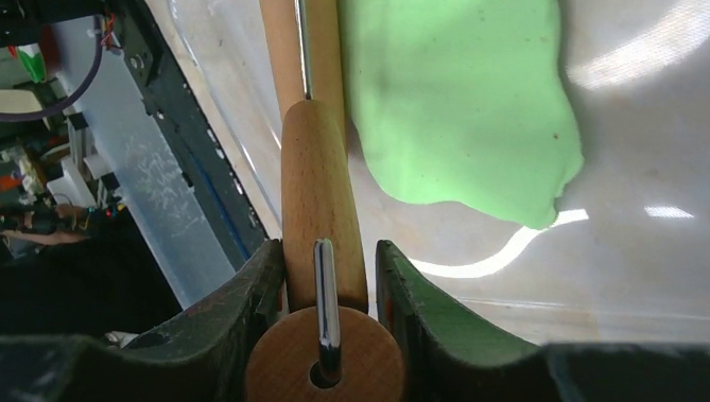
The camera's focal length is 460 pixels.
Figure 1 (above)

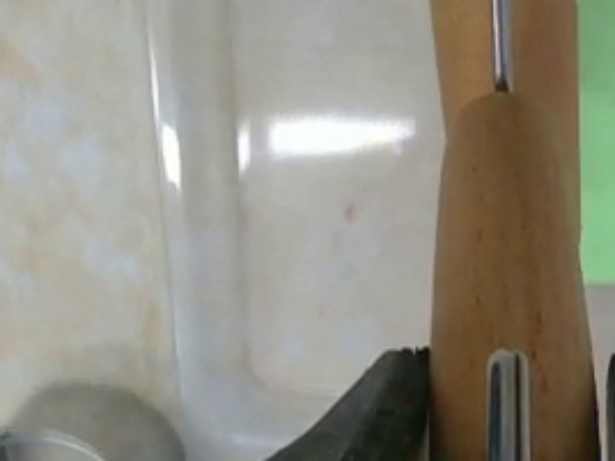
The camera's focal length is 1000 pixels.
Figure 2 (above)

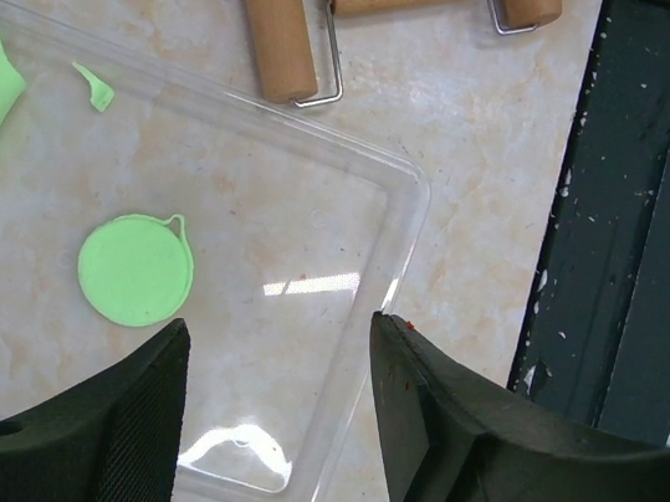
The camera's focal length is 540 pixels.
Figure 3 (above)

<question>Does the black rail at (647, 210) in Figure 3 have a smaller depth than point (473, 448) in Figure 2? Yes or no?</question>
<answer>no</answer>
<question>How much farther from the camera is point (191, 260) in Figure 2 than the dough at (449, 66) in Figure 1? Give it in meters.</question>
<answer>0.184 m</answer>
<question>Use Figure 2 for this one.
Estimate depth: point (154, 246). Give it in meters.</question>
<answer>~0.346 m</answer>
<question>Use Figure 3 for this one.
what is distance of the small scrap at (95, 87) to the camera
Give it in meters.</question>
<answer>~0.292 m</answer>
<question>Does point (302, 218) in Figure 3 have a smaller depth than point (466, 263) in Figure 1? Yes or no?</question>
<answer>no</answer>
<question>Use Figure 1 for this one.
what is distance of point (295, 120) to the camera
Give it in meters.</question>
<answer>~0.166 m</answer>
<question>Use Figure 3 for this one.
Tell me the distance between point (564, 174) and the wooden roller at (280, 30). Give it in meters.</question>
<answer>~0.203 m</answer>
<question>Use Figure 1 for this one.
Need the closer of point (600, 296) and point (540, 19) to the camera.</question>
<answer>point (540, 19)</answer>
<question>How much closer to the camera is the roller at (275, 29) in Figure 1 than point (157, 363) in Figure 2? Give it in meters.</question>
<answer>0.190 m</answer>
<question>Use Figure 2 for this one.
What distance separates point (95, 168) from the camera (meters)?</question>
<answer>~0.338 m</answer>
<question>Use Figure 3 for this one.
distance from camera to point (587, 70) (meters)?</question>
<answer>~0.361 m</answer>
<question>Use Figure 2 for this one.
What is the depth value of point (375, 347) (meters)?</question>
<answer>~0.344 m</answer>
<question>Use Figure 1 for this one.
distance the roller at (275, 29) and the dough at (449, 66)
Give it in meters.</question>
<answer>~0.068 m</answer>
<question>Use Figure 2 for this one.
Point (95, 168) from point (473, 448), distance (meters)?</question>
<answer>~0.240 m</answer>
